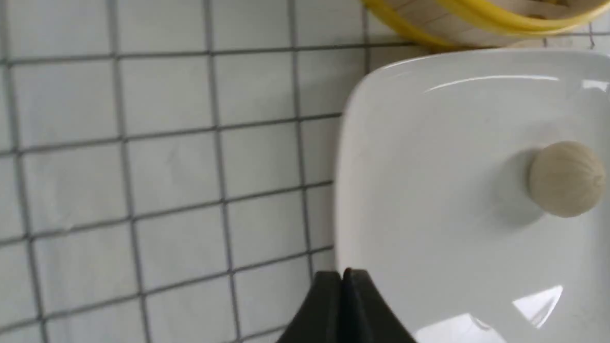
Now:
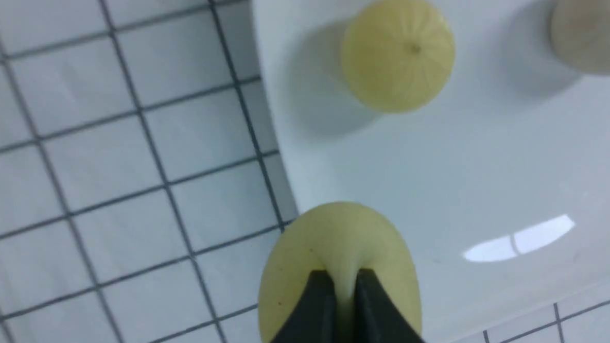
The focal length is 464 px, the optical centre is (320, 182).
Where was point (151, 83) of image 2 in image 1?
[236, 180]
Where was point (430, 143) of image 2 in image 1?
[442, 253]
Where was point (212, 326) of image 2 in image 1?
out of view
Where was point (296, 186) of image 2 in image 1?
hidden
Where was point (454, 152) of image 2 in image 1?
[458, 261]
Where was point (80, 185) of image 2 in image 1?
[159, 262]
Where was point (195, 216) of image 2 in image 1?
[252, 298]
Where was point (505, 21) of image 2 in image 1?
[497, 167]
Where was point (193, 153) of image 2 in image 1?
[259, 242]
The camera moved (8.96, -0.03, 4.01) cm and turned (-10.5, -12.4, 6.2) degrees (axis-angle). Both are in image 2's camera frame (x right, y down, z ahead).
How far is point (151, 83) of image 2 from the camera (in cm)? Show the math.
Same point in image 1: (236, 180)
Lens distortion: small
Without the rotation = (236, 180) rotated by (10.5, 12.4, -6.2) degrees = (333, 98)
Parallax in x = 333 - 151 = 182 px
Pixels from centre = 333 - 320 = 13 px
Depth = (focal length * move right - pixels from centre * move ahead) / parallax = (464 * 8.96 - 13 * 4.01) / 182 = (4157.44 - 52.13) / 182 = 4105.31 / 182 = 22.6 cm
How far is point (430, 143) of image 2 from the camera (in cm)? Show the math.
Same point in image 1: (442, 253)
Lens distortion: small
Without the rotation = (442, 253) rotated by (10.5, 12.4, -6.2) degrees = (559, 149)
Parallax in x = 559 - 430 = 129 px
Pixels from centre = 559 - 320 = 239 px
Depth = (focal length * move right - pixels from centre * move ahead) / parallax = (464 * 8.96 - 239 * 4.01) / 129 = (4157.44 - 958.39) / 129 = 3199.05 / 129 = 24.8 cm
